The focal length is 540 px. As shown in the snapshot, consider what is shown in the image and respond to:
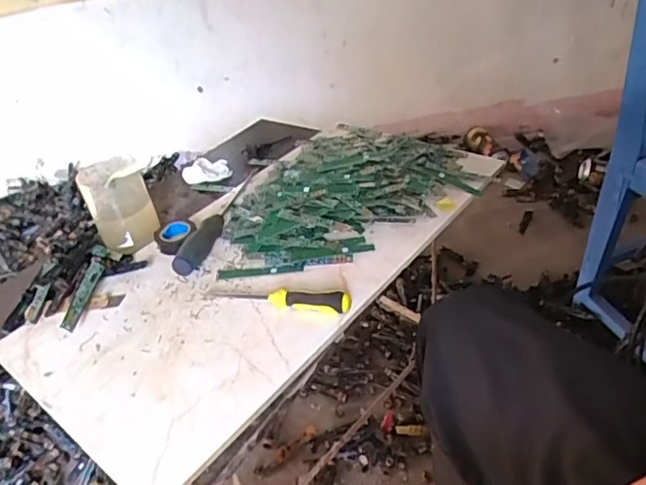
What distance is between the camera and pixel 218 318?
1.839 ft

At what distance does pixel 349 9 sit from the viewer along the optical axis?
1139 mm

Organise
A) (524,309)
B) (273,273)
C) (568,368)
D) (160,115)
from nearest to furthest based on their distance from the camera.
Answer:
1. (568,368)
2. (524,309)
3. (273,273)
4. (160,115)

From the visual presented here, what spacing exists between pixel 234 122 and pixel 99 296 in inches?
34.42

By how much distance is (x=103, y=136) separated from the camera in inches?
57.47

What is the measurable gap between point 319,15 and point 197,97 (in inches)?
15.55

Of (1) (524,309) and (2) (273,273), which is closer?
(1) (524,309)

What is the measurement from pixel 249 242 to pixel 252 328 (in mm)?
133

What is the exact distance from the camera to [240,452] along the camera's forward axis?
17.92 inches

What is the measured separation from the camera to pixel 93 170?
0.661 meters

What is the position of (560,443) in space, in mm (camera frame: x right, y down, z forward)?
(176, 149, 404)

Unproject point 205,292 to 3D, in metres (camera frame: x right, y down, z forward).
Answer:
(-0.128, 0.054, 0.593)

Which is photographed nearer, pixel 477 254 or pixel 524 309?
pixel 524 309

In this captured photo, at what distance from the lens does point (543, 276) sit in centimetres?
107.1

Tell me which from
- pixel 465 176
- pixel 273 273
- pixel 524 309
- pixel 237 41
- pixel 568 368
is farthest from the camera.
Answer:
pixel 237 41

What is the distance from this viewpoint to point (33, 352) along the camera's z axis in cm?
54.8

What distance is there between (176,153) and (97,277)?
3.029 ft

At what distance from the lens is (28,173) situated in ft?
4.860

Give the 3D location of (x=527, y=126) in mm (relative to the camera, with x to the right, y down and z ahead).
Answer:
(466, -265, 1242)

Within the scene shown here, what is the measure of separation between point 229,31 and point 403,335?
32.56 inches

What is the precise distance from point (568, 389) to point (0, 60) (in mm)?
1456

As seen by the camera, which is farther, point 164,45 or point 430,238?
point 164,45

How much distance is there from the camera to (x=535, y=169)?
120.9cm
